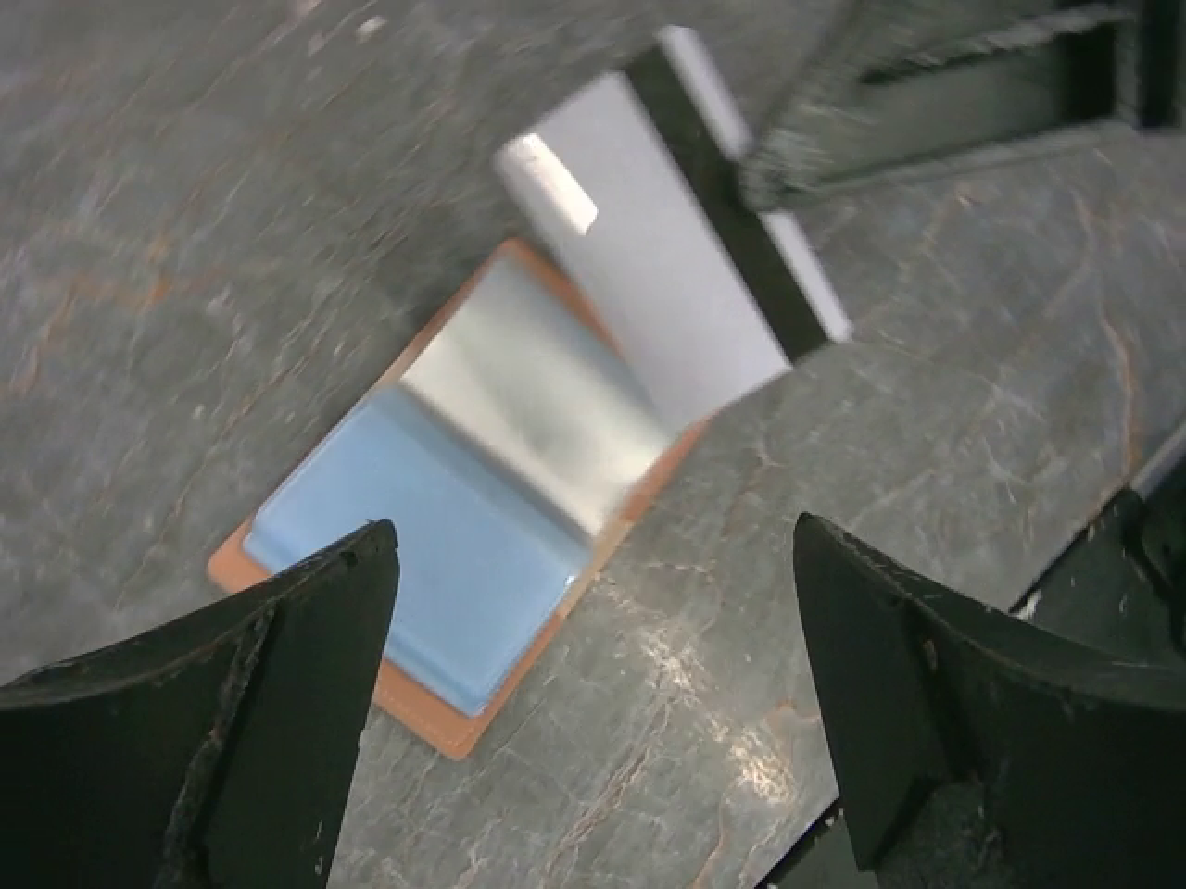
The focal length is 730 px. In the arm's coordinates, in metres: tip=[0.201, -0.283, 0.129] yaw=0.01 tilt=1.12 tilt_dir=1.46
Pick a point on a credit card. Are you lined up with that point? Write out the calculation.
Credit card: at (677, 241)
Spot straight below the gripper: (521, 575)
Gap right in the picture ≈ 0.021 m
Gap up in the picture ≈ 0.072 m
Picture right, in the arm's axes = (cos(yaw), sin(yaw)) = (cos(0.01), sin(0.01)) = (1.000, 0.010)
Picture up, in the arm's axes = (-sin(yaw), cos(yaw)) = (-0.010, 1.000)
Move = gap right × picture right + gap up × picture up = 0.021 × (1.000, 0.010) + 0.072 × (-0.010, 1.000) = (0.020, 0.072) m
Goal = tip + move = (0.201, -0.283) + (0.020, 0.072) = (0.221, -0.211) m
Length of the move = √(0.020² + 0.072²) = 0.075 m
Lined up (within 0.02 m)? 0.075 ≥ 0.02, so no
